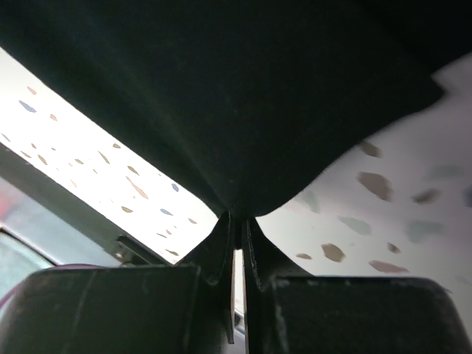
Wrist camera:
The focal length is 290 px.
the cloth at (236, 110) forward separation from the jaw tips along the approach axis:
4.0 cm
